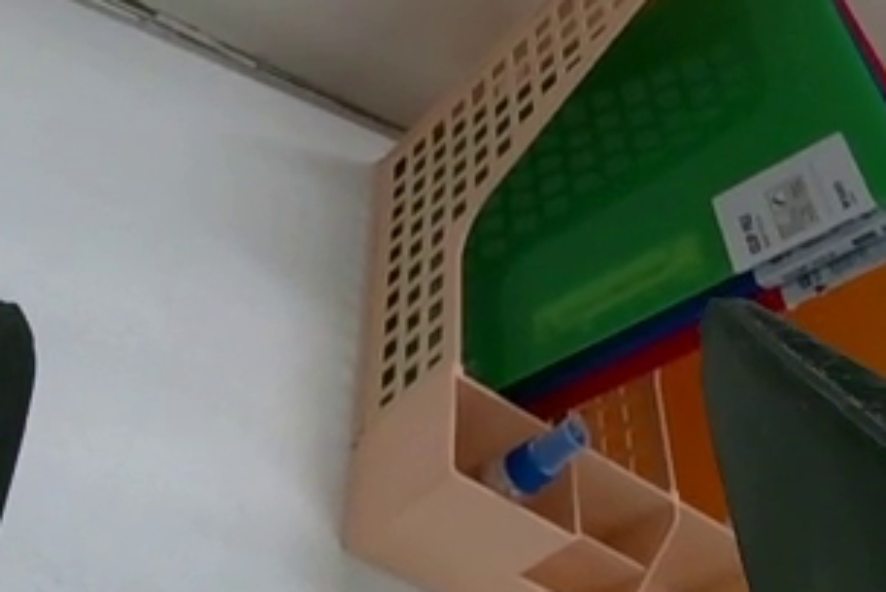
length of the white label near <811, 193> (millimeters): 71
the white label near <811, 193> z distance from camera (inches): 21.5
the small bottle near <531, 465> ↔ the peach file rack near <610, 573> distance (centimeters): 10.5
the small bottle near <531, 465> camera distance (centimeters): 53.4
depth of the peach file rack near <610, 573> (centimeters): 59.5
